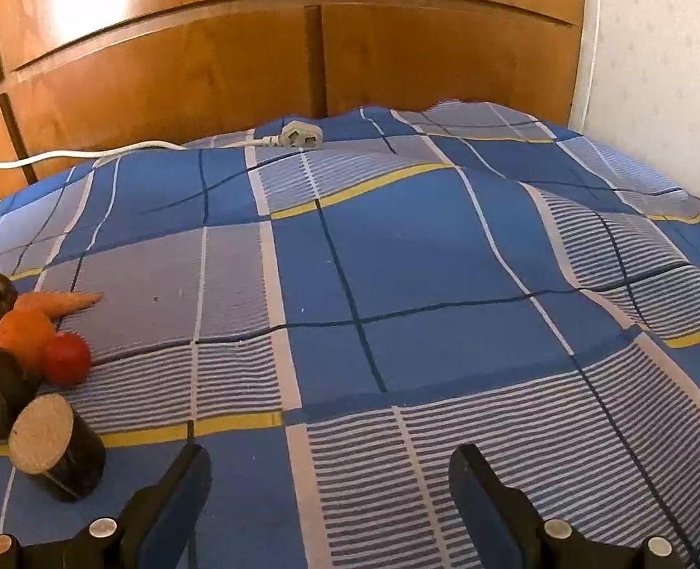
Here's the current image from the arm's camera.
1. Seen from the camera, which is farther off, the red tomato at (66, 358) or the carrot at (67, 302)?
The carrot
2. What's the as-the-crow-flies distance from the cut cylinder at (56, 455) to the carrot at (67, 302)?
4.9 inches
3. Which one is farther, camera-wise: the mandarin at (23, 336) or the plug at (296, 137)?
The plug
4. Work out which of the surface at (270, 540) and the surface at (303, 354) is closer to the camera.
The surface at (270, 540)
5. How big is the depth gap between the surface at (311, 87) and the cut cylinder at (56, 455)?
13.0 inches
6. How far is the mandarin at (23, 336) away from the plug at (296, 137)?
10.6 inches
